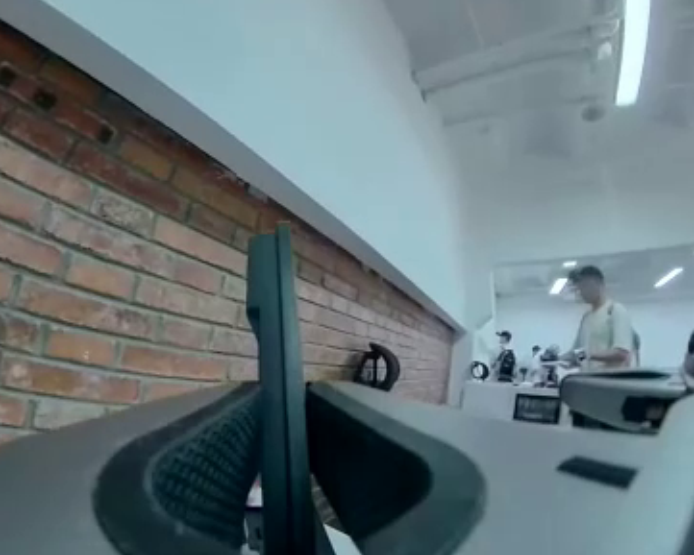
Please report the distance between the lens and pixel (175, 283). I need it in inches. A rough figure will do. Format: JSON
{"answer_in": 19}
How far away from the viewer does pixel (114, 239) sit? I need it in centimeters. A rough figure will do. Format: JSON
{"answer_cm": 37}
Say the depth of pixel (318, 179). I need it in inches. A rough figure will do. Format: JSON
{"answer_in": 25}
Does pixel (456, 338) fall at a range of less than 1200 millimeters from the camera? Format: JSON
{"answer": false}
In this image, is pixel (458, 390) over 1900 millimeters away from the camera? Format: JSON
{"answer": true}
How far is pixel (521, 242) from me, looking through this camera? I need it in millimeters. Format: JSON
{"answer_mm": 2677}
